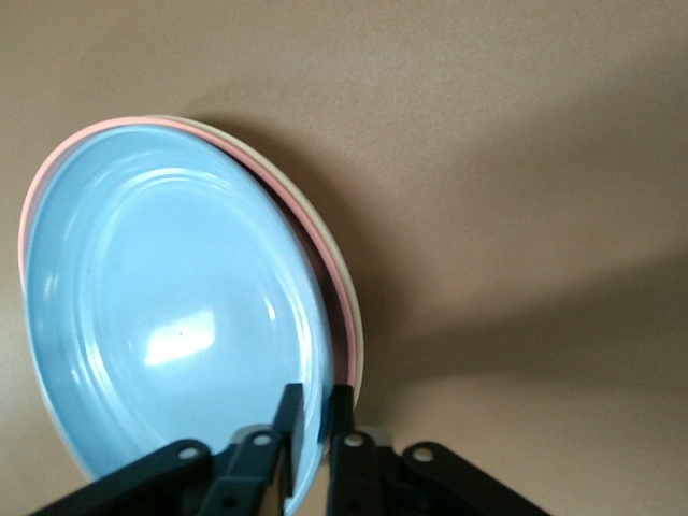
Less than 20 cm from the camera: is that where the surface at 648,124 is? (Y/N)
Y

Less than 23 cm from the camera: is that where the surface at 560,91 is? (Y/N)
Y

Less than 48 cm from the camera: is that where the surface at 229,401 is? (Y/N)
Y

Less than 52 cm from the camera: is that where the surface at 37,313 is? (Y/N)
Y

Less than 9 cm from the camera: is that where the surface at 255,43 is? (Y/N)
N

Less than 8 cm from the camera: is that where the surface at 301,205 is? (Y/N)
N

